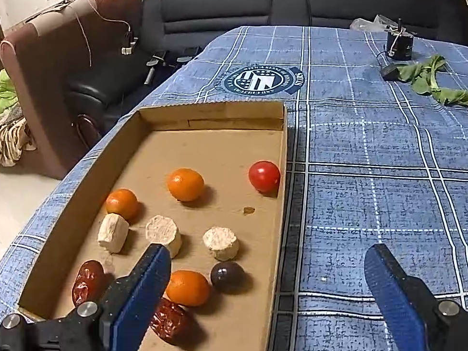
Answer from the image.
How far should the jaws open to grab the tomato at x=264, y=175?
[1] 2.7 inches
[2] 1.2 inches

[2] 1.2 inches

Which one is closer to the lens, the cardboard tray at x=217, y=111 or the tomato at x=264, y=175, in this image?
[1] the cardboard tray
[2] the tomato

[2] the tomato

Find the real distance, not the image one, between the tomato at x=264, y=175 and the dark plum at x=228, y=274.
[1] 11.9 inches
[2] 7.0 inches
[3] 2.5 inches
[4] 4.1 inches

[4] 4.1 inches

